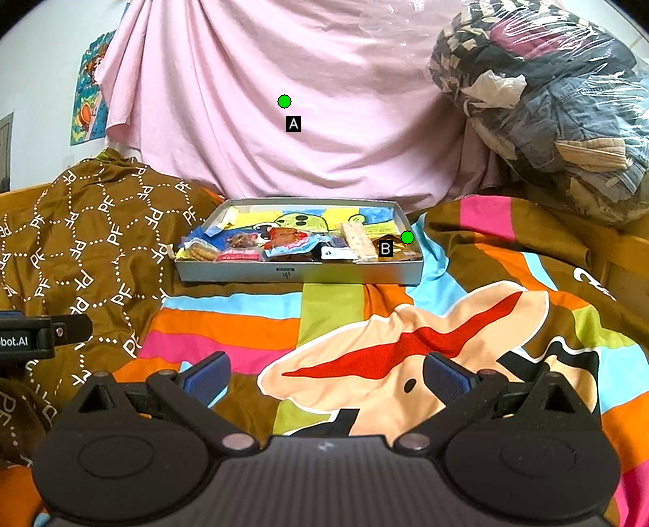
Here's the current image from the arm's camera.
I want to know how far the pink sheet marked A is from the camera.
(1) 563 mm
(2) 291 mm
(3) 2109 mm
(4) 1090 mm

1

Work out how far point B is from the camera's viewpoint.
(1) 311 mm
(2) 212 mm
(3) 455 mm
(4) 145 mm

3

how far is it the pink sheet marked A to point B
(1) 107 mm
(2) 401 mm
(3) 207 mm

2

